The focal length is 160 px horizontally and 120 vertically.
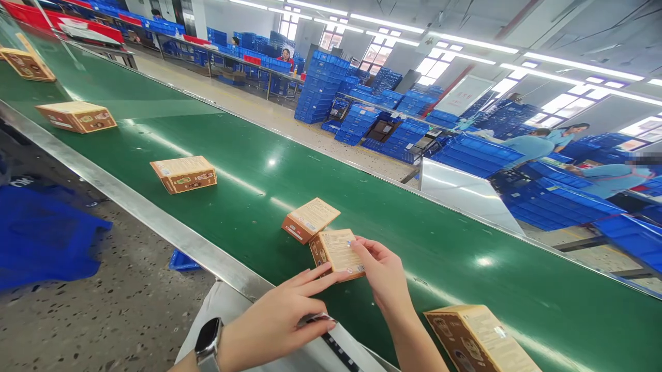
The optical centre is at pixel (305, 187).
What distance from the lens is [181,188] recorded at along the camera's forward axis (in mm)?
376

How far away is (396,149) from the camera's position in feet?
9.35

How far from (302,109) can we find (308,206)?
320.1cm

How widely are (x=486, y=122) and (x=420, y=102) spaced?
8380mm

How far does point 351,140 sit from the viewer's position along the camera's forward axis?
9.091 feet

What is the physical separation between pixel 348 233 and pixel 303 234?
0.09 meters

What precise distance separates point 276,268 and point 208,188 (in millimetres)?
303

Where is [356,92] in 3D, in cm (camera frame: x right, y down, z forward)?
(93.9, -229.9, 295.8)

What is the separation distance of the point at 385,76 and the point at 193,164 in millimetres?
8960

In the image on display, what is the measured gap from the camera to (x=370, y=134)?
339.6 centimetres

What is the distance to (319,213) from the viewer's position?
13.56 inches

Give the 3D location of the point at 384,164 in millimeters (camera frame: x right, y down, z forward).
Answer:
(1246, -484, 2554)

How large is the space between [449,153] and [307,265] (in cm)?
277.1

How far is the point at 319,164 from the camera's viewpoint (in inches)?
26.02

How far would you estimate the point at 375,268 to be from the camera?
0.24 metres

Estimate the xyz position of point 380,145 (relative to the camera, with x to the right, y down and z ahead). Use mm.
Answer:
(1404, -1036, 3018)

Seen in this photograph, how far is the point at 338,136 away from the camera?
282.2 centimetres

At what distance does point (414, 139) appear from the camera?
2.73 metres
